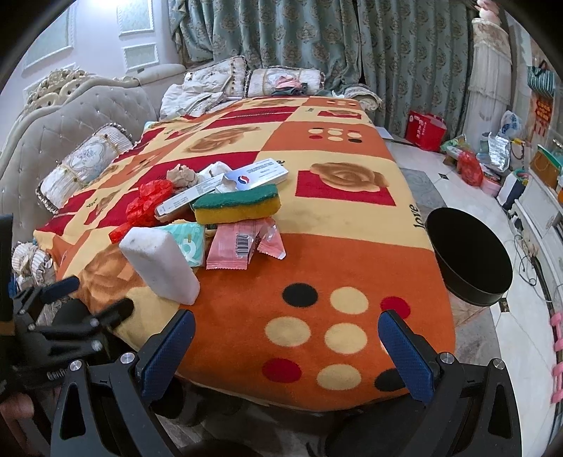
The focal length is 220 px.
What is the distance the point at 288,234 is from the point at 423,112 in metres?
2.423

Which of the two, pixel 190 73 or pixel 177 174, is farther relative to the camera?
pixel 190 73

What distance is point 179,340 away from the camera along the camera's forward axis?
0.303 feet

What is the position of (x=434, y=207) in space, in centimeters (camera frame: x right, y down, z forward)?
(90.1, -25.3, 104.9)

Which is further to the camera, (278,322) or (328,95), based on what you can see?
(328,95)

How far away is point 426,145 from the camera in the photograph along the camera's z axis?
160.8 centimetres

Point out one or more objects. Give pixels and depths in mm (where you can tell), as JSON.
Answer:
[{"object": "counter", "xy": [352, 246], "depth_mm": 255}, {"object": "sofa", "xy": [67, 120]}]

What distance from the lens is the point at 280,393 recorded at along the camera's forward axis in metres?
0.166

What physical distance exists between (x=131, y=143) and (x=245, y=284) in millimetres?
1297

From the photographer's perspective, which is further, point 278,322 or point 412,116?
point 412,116

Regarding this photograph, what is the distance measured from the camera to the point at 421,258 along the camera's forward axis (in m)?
0.236

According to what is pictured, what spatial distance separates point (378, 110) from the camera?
1.664 metres

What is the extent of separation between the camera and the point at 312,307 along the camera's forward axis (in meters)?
0.207

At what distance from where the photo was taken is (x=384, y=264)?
0.234 metres

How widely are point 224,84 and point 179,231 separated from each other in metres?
1.922

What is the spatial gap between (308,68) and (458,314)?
201.9 centimetres

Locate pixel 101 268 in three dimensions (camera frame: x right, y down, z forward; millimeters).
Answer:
(-292, 29, 259)

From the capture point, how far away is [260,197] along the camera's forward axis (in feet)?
0.742
